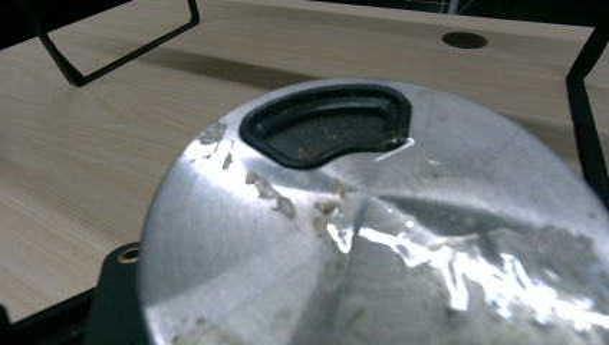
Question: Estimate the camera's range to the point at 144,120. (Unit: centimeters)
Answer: 27.8 centimeters

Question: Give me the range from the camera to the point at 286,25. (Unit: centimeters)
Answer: 42.5 centimeters

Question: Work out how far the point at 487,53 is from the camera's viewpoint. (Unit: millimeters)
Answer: 336 millimeters

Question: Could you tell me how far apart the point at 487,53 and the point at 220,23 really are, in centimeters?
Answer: 34.7 centimeters

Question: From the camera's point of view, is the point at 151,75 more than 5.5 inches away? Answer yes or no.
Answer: Yes

